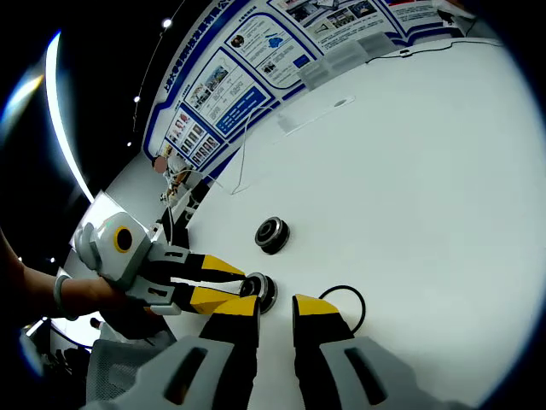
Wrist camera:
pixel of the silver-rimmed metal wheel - <258, 290>
